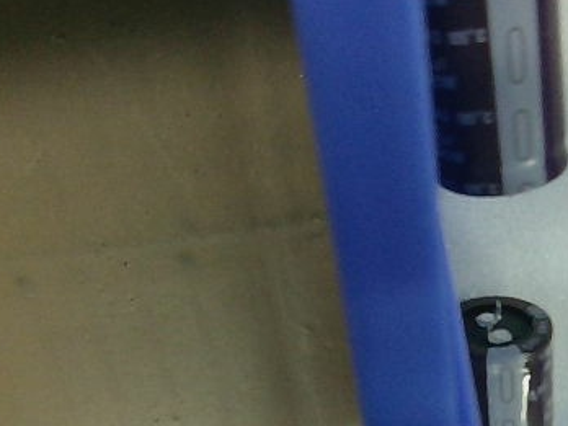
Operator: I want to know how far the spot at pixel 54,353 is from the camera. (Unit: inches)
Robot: The estimated depth of the spot at pixel 54,353 from the camera is 10.8 inches.
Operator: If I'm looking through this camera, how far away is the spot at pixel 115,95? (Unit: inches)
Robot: The distance between the lens and the spot at pixel 115,95 is 9.5 inches.
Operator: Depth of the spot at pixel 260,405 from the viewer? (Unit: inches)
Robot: The distance between the lens and the spot at pixel 260,405 is 11.2 inches.
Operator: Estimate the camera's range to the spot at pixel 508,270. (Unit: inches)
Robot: The spot at pixel 508,270 is at a depth of 9.6 inches.
